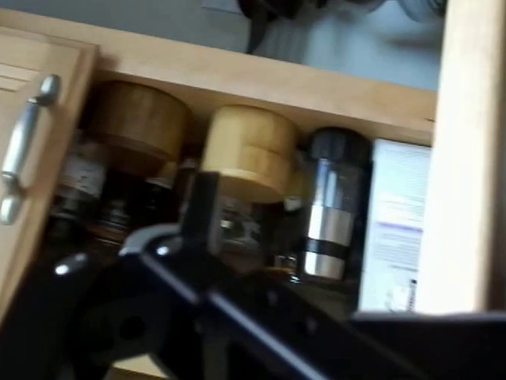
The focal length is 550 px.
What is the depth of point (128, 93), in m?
0.495
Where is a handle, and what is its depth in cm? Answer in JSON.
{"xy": [24, 129], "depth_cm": 42.8}
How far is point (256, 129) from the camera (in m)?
0.495
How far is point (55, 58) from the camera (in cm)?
46.6
